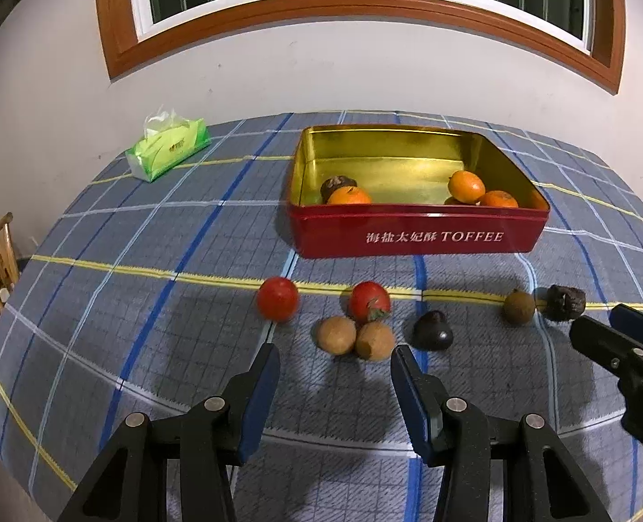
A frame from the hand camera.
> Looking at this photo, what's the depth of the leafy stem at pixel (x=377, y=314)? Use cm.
16.8 cm.
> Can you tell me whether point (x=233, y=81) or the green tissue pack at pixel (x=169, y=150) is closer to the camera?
The green tissue pack at pixel (x=169, y=150).
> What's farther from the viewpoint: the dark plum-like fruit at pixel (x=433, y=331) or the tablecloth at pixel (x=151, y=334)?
The tablecloth.
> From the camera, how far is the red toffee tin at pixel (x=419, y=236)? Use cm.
20.9 cm.
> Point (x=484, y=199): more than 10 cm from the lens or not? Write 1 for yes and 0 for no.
1
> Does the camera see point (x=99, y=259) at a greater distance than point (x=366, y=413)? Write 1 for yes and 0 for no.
1
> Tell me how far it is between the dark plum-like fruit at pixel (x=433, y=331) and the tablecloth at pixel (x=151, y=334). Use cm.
20.8 cm.
